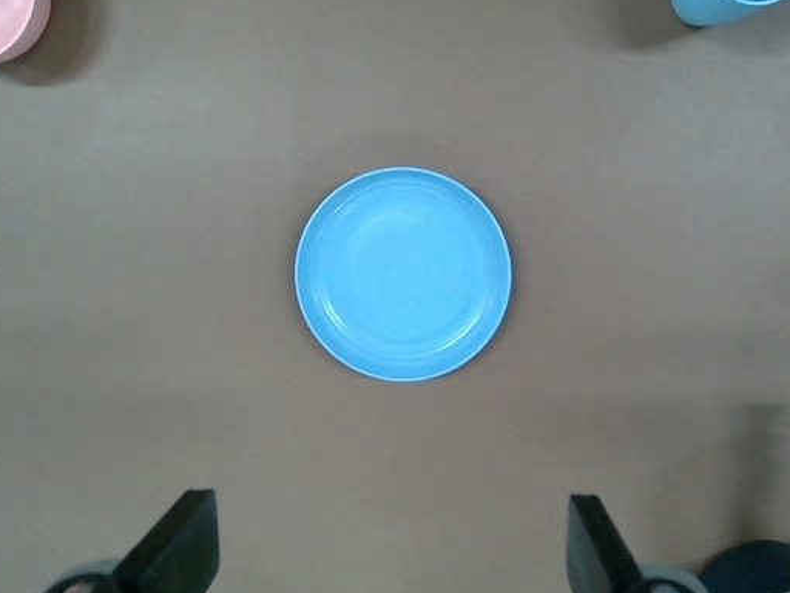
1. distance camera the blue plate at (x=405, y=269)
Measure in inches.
22.4 inches or so.
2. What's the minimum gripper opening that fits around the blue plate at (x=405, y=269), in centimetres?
19.9 centimetres, roughly.
